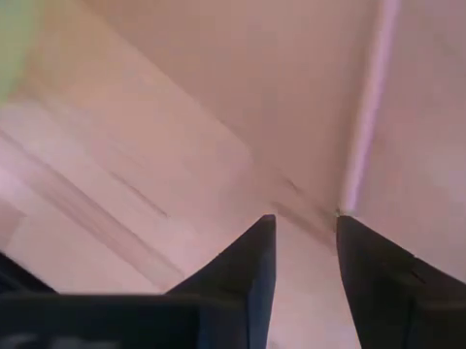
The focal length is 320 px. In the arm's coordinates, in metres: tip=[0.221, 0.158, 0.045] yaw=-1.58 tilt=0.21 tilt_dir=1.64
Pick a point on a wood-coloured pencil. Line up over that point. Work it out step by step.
Wood-coloured pencil: at (363, 126)
Spot straight below the gripper: (320, 171)
Gap right in the image ≈ 0.019 m
Gap up in the image ≈ 0.023 m
Image right, in the arm's axes = (cos(yaw), sin(yaw)) = (cos(-1.58), sin(-1.58)) = (-0.009, -1.000)
Image up, in the arm's axes = (-sin(yaw), cos(yaw)) = (1.000, -0.009)
Move = gap right · image right + gap up · image up = 0.019 · (-0.009, -1.000) + 0.023 · (1.000, -0.009) = (0.023, -0.019) m
New position = tip + move = (0.221, 0.158) + (0.023, -0.019) = (0.244, 0.139) m
Distance to move = √(0.023² + (-0.019)²) = 0.030 m
Lined up to begin with (within 0.02 m)? 0.030 ≥ 0.02, so no
